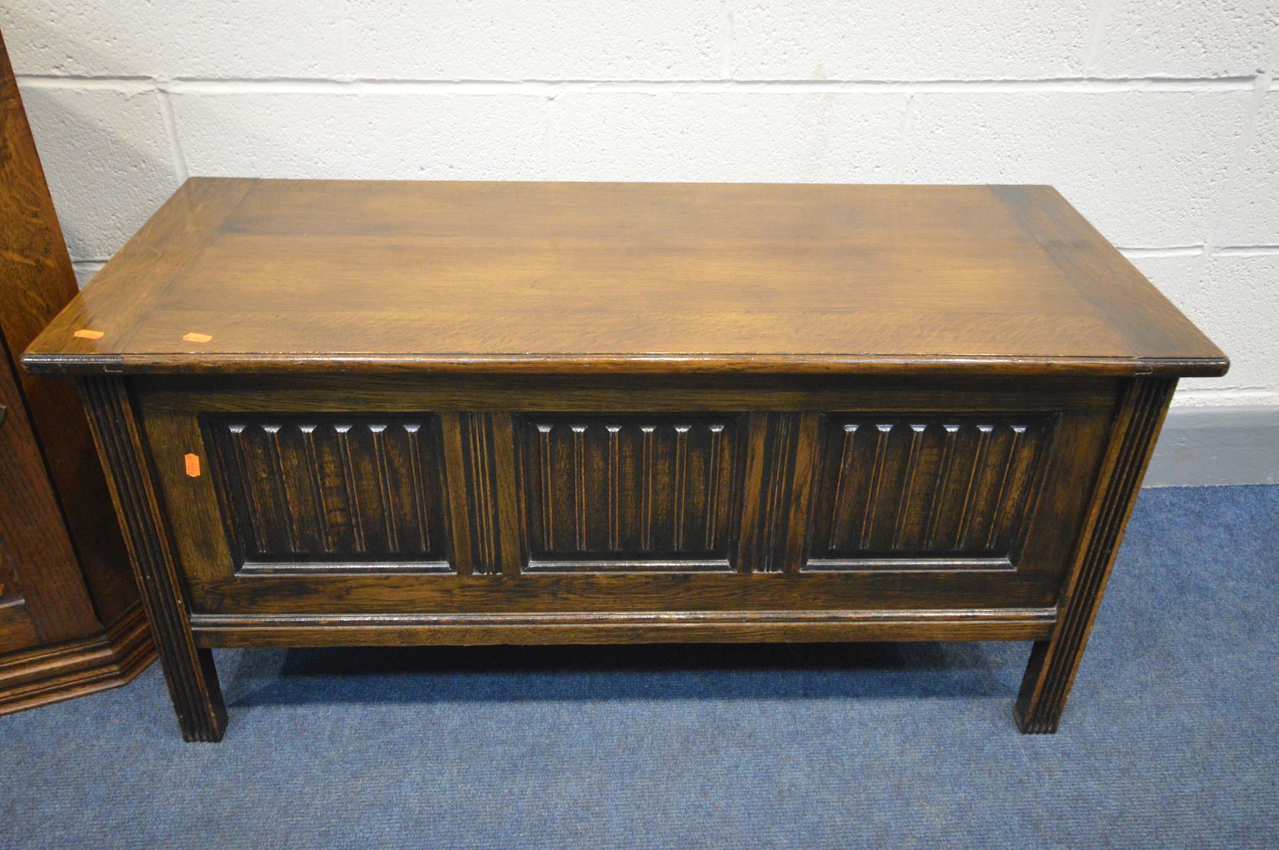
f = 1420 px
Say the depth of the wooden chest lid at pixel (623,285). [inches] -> 51.0in
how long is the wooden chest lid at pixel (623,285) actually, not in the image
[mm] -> 1027mm
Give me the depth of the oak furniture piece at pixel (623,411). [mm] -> 1244mm
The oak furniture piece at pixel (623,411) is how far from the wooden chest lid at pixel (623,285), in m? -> 0.126m
